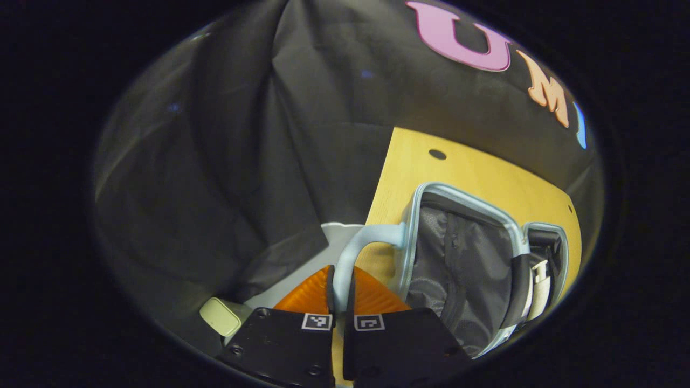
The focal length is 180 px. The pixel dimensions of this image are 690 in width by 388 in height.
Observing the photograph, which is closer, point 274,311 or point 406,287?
point 274,311

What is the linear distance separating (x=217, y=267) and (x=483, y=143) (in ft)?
3.497

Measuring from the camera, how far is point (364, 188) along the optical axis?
0.822 metres

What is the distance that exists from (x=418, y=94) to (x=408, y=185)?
1.063 ft

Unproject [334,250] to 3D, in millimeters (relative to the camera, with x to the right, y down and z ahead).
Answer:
(-57, 353, 974)

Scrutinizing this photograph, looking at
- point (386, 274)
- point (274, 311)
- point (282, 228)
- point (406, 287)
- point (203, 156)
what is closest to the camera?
point (274, 311)

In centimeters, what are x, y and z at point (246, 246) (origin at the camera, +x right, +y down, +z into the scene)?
(-39.2, 22.2, 58.5)

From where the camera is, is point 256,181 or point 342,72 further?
point 256,181

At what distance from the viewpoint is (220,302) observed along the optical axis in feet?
1.449

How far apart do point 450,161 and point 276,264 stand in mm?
870

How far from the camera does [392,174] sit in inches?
14.52

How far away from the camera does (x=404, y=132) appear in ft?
1.660

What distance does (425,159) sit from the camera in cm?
41.2

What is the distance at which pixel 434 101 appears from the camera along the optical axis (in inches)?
15.02

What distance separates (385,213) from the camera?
29.6cm

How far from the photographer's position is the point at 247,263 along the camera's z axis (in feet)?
2.001

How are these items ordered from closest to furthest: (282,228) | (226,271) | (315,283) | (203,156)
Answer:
(315,283) → (203,156) → (226,271) → (282,228)

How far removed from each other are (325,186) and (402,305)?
0.758m

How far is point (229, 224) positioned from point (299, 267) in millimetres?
510

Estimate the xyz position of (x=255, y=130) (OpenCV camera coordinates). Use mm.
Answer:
(-268, -229, 435)

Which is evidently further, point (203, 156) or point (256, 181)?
point (256, 181)

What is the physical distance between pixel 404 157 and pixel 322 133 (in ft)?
1.074

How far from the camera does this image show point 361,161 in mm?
677
